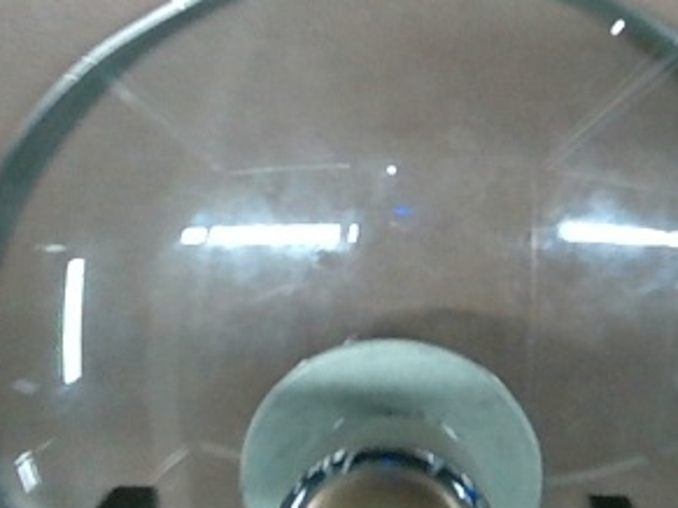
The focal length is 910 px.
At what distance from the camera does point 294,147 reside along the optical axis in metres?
0.230

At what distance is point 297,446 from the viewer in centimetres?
21.0

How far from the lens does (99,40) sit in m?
0.229

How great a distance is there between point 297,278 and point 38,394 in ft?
0.261

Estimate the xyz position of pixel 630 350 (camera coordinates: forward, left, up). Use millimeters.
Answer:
(237, -78, -26)

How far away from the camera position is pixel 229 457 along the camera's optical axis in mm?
257

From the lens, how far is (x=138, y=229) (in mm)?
241

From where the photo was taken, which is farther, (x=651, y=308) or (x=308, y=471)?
(x=651, y=308)

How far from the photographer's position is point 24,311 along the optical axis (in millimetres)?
250

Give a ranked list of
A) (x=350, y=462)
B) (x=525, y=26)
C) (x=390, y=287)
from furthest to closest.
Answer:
(x=390, y=287)
(x=525, y=26)
(x=350, y=462)

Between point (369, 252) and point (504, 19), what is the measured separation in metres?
0.068

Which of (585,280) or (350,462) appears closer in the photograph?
(350,462)

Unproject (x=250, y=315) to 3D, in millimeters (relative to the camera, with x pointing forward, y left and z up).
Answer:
(245, 23, -16)

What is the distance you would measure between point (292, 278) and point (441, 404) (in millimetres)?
58

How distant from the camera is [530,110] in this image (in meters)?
0.222

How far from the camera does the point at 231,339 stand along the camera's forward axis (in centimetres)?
24.7

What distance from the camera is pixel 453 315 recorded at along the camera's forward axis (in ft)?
0.784

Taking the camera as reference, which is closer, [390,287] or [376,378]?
[376,378]

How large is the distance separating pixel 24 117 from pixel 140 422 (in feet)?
0.286

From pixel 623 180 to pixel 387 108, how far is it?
6.3 cm

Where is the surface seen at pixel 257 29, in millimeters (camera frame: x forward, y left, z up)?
(223, 20, 55)

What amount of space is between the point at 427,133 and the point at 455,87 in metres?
0.014

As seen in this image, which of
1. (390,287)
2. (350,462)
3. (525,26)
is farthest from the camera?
(390,287)
